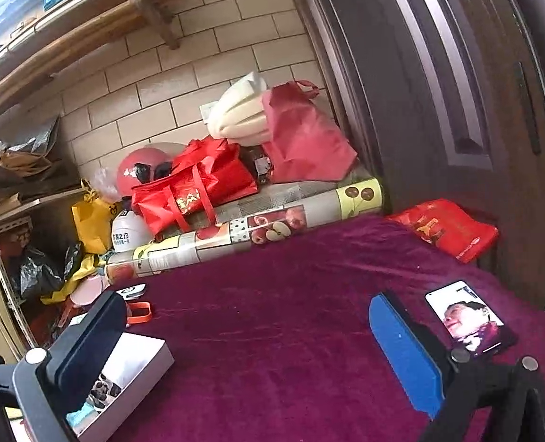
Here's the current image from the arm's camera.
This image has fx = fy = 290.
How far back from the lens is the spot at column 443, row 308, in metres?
The camera is 0.336 metres from the spot at column 443, row 308.
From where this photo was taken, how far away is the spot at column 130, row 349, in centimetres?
It's 41.8 centimetres away.
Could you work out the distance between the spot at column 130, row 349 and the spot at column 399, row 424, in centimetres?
Just about 42.1 centimetres.
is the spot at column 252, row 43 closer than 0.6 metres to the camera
No.
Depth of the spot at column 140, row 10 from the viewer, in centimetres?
It's 65.9 centimetres away.
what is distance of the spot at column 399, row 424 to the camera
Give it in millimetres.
208 millimetres, roughly.
